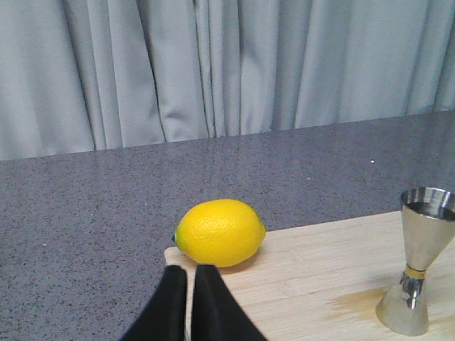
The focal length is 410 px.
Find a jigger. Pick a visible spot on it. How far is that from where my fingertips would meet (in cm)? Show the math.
Where the fingertips would meet: at (189, 294), depth: about 11.6 cm
Jigger: at (419, 260), depth: about 31.4 cm
Ahead = object depth - fingertip depth = 31.4 - 11.6 = 19.8 cm
Right of the fingertips: about 17.5 cm
Down from the fingertips: about 3.0 cm
Straight-line distance = sqrt(ahead^2 + right^2 + down^2) = sqrt(19.8^2 + 17.5^2 + 3.0^2) = 26.6 cm
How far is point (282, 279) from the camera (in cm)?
39.7
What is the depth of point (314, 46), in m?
0.716
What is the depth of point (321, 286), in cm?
38.9
